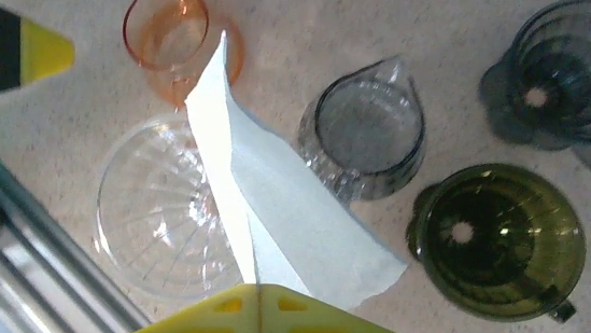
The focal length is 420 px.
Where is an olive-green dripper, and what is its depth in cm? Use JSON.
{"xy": [500, 241], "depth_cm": 33.7}
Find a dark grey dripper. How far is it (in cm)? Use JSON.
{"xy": [554, 85], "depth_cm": 35.7}
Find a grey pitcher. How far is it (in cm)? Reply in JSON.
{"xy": [363, 128], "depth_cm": 39.0}
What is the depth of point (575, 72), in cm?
33.9
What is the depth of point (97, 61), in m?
0.449
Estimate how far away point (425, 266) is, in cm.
29.1
